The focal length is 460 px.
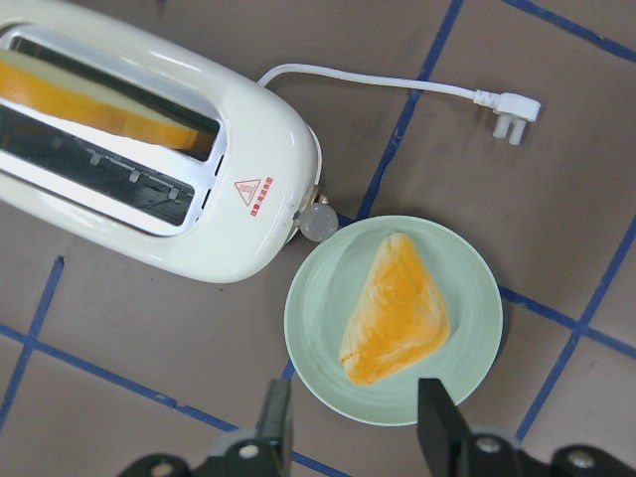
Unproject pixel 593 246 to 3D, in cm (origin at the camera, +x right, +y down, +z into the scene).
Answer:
(25.5, 1.1, 43.3)

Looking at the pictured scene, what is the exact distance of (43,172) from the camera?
0.275 metres

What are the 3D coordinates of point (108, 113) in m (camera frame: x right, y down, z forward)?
(-0.100, -0.057, 0.214)

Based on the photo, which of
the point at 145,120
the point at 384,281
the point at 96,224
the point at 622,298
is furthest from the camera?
the point at 622,298

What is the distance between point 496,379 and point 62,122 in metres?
0.426

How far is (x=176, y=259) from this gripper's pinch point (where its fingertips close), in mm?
163

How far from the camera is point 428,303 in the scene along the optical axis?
40.0 cm

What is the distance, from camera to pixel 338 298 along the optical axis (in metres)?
0.439

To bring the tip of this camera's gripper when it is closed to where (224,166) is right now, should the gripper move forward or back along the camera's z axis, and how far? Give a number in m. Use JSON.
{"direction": "forward", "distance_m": 0.113}

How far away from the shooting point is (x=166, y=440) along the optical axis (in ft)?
1.536

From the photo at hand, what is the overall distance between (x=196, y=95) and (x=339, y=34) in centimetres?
19.6

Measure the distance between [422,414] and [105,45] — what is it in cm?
25.7

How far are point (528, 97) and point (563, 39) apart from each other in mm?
59

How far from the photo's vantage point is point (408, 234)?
42.2 cm

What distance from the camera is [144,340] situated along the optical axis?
0.454 meters

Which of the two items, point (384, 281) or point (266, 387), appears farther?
point (266, 387)

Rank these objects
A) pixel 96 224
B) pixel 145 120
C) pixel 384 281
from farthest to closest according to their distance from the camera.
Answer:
pixel 384 281
pixel 96 224
pixel 145 120

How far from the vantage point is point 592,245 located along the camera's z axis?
0.433 m

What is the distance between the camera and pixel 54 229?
440 millimetres

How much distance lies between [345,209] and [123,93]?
0.720 ft

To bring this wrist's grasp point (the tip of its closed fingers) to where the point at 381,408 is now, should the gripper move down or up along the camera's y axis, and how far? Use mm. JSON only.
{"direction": "down", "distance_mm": 107}

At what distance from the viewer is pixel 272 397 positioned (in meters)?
0.142

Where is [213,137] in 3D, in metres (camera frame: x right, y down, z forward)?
(-0.068, -0.061, 0.284)

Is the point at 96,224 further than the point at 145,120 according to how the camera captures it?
Yes

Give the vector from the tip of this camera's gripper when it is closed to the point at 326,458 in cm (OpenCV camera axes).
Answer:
(-0.8, 16.8, 30.8)

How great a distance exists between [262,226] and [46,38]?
0.166 m

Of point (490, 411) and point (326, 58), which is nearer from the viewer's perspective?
point (326, 58)
